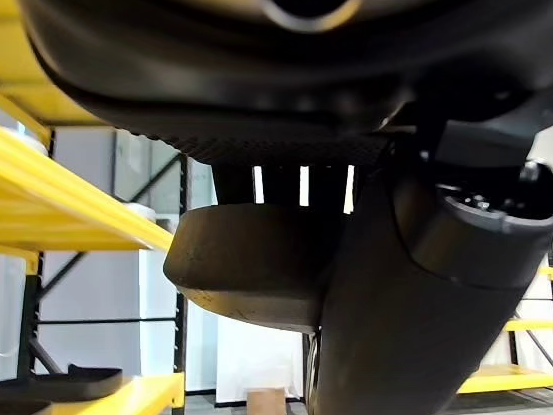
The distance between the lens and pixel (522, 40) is 0.041m.
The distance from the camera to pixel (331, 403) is 0.080m.
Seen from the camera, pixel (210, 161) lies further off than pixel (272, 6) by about 0.051m.
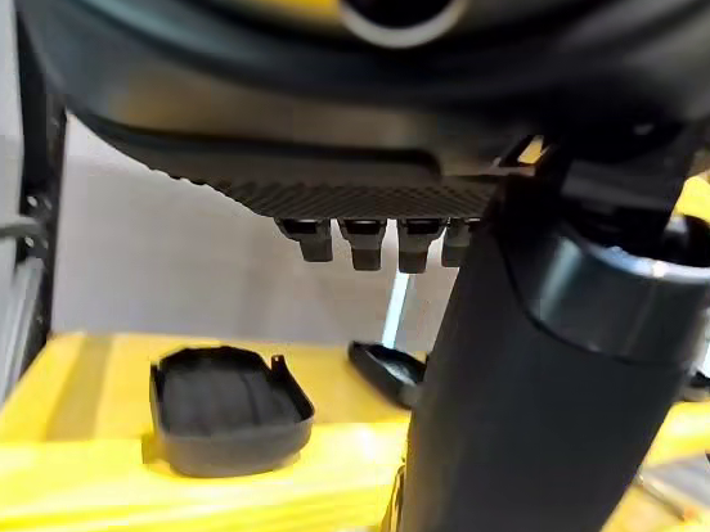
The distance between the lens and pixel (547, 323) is 0.052m.
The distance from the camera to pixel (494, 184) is 0.067m.
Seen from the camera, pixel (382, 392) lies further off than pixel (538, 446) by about 0.445m.
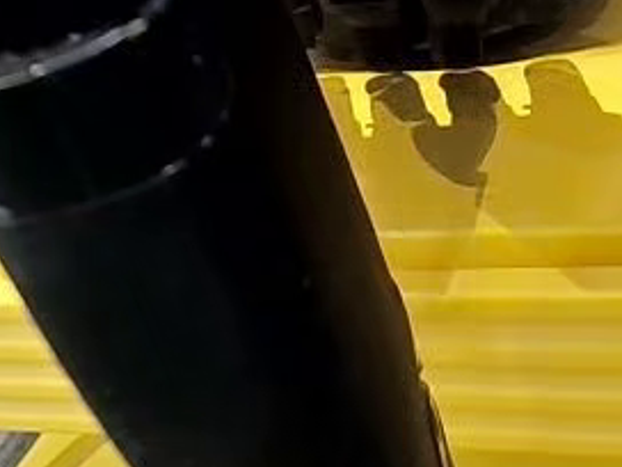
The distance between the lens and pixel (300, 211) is 0.061m.
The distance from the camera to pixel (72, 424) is 0.152m.
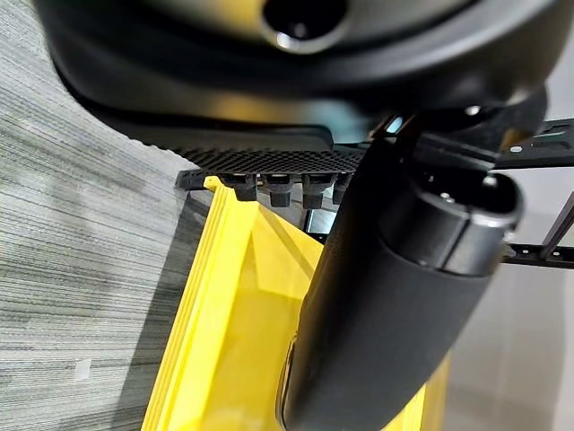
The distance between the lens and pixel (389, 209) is 0.054m.
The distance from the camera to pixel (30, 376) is 0.472m.
